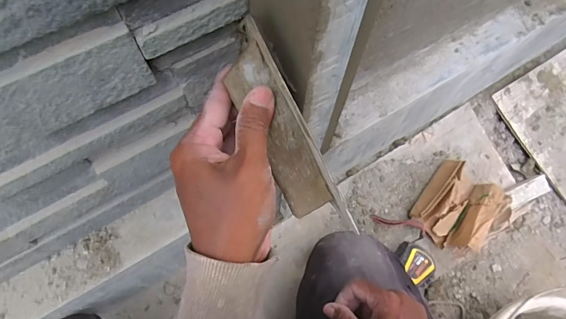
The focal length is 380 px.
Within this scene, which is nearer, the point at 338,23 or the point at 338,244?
the point at 338,23

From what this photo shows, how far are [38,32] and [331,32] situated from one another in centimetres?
15.7

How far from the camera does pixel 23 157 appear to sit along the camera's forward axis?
0.291 m

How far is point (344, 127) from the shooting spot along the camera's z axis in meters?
0.507

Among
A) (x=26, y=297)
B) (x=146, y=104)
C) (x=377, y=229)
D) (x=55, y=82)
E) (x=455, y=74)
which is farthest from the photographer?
(x=377, y=229)

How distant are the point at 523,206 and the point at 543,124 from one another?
0.165 m

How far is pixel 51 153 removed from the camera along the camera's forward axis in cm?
29.8

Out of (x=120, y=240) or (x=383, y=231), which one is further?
(x=383, y=231)

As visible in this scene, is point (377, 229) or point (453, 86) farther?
point (377, 229)

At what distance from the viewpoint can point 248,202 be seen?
22.9 centimetres

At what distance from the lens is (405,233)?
0.662 metres

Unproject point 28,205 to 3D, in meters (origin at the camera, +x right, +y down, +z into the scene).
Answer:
(-0.231, 0.042, 0.345)

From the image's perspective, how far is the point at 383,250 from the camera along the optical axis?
556 millimetres

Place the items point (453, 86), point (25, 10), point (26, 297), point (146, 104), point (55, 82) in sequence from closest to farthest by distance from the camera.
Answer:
point (25, 10), point (55, 82), point (146, 104), point (26, 297), point (453, 86)

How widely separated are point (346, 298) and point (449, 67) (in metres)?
0.352

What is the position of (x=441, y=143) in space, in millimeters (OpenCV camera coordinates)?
(291, -30, 698)

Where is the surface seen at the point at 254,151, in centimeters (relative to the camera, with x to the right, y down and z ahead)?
(-1.8, -0.5, 23.8)

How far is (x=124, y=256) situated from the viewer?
437 millimetres

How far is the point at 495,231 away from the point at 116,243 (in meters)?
0.579

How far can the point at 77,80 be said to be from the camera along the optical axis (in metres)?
0.245

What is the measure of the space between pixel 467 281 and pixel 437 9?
1.567 ft

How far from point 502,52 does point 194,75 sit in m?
0.491

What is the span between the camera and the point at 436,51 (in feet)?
1.821
